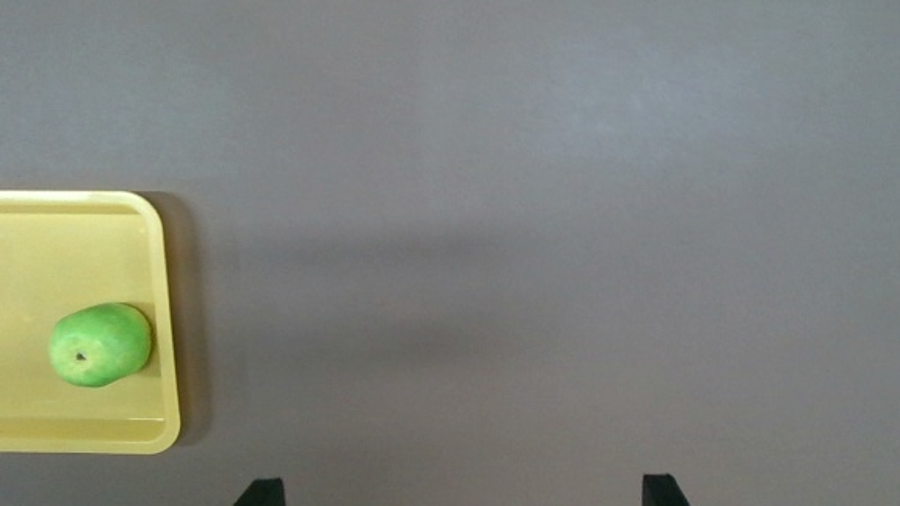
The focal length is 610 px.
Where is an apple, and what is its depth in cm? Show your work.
Location: (99, 345)
Edge pixels: (86, 308), (114, 381)
Apparent size = √((114 − 86)² + (381 − 308)²) = 78 px
True size ≈ 7.2 cm
Distance from the camera = focal length × true size / apparent size = 610 × 7.2 / 78 = 56.3 cm
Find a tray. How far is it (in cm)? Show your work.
Location: (63, 243)
Edge pixels: (89, 193), (89, 451)
Apparent size = 451 − 193 = 258 px
True size ≈ 25.8 cm
Distance from the camera = focal length × true size / apparent size = 610 × 25.8 / 258 = 61.0 cm
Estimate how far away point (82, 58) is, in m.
0.568
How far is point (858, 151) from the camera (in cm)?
54.9
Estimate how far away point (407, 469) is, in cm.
62.5
